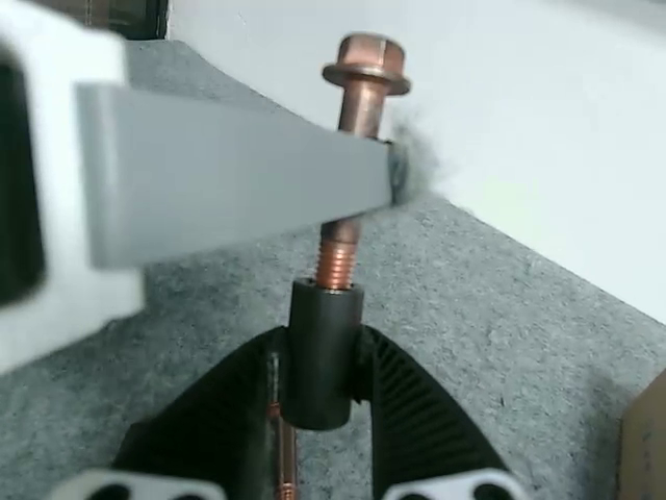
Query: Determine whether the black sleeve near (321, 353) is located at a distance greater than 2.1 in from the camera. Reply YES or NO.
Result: YES
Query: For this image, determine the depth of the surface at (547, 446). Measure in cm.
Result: 27.3
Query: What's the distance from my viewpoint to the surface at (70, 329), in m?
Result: 0.063
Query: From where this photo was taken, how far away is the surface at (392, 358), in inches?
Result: 4.6
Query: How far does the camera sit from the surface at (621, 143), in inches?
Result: 15.6
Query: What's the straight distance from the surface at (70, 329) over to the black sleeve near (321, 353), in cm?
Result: 6.8
